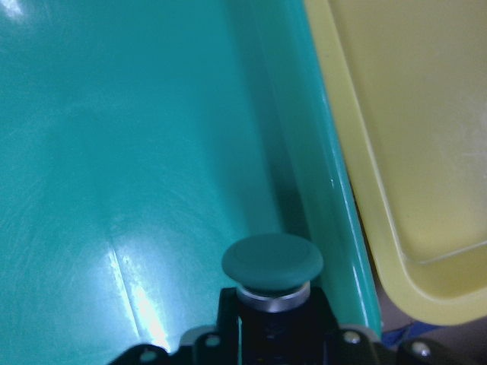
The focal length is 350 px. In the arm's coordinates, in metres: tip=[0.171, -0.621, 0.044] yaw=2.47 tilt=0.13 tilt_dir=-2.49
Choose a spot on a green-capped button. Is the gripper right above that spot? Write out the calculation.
Green-capped button: pixel (272, 263)
Going straight down, the gripper lands at: (271, 309)
Gap right in the picture ≈ -0.001 m
Gap up in the picture ≈ 0.026 m
Picture right, in the arm's axes = (cos(yaw), sin(yaw)) = (cos(2.47), sin(2.47)) = (-0.783, 0.622)
Picture up, in the arm's axes = (-sin(yaw), cos(yaw)) = (-0.622, -0.783)
Move = gap right * picture right + gap up * picture up = -0.001 * (-0.783, 0.622) + 0.026 * (-0.622, -0.783) = (-0.015, -0.021) m
Goal = tip + move = (0.171, -0.621) + (-0.015, -0.021) = (0.156, -0.642) m
Length of the move = sqrt((-0.015)^2 + (-0.021)^2) = 0.026 m
Lined up (within 0.02 m)? 0.026 >= 0.02, so no
